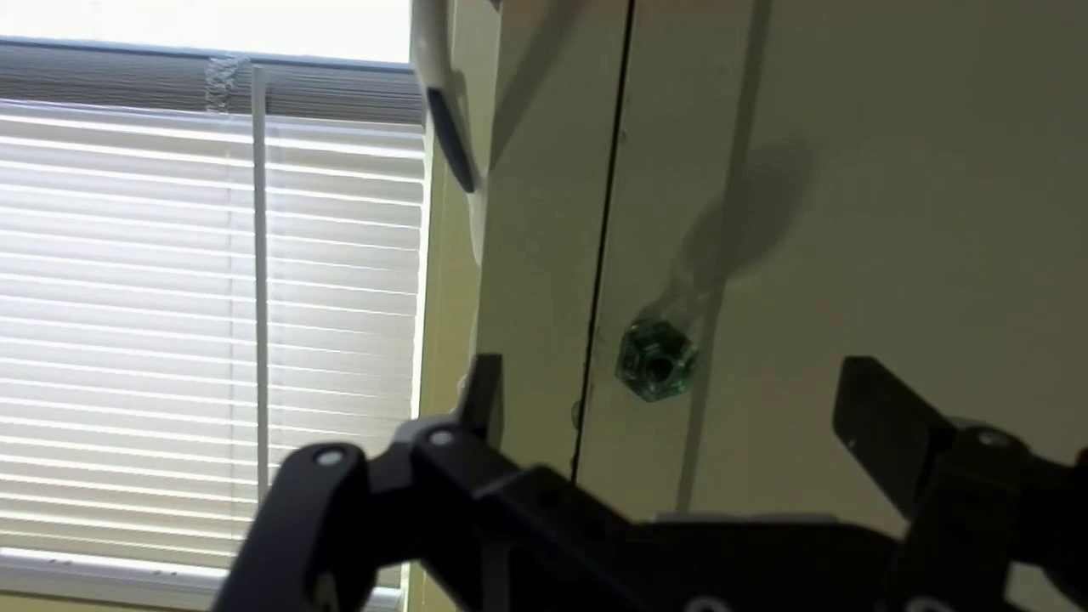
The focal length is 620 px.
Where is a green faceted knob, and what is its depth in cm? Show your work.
Position in the image: (659, 354)
Opposite edges: (648, 401), (665, 321)
Size in the image = √((665 − 648)² + (401 − 321)²) = 82 px
Physical size ≈ 3.1 cm
Depth = focal length × physical size / size in the image = 620 × 3.1 / 82 = 23.4 cm
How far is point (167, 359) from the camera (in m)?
0.59
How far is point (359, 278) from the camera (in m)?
0.56
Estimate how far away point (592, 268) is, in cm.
23.3
